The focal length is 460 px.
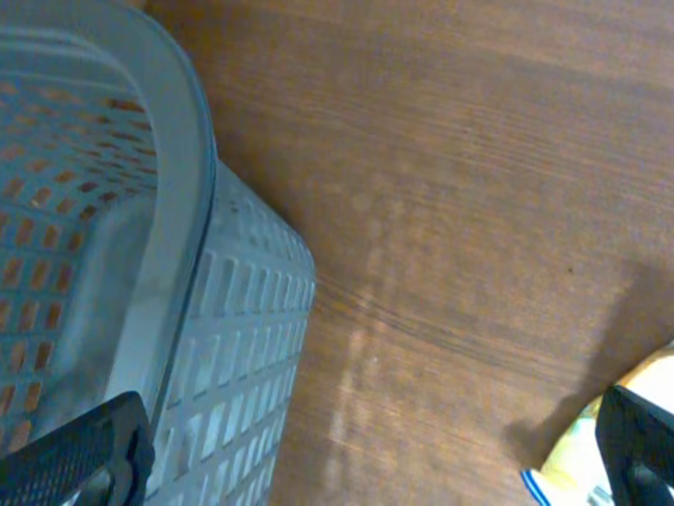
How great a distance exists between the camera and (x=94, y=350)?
45.1 centimetres

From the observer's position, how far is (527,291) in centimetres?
37.1

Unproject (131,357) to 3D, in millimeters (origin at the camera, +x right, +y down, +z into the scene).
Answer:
(-67, 35, 156)

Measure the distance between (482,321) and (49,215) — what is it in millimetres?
384

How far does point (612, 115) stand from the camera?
0.37m

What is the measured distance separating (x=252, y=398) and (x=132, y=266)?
226 mm

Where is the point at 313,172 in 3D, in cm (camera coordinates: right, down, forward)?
(-2.1, -7.7, 43.9)

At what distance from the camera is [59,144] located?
335 mm

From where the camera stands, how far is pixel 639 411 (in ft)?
0.25

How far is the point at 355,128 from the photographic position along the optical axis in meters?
0.43

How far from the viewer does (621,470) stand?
0.08m

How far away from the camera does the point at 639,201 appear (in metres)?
0.36

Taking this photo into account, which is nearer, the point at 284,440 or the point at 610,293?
the point at 610,293

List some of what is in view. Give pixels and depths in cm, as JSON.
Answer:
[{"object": "basket", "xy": [136, 211], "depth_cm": 45.6}]

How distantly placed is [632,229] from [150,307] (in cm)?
36.6

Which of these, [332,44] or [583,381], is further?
[332,44]

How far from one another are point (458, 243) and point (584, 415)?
0.17 m

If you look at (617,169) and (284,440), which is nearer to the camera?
(617,169)
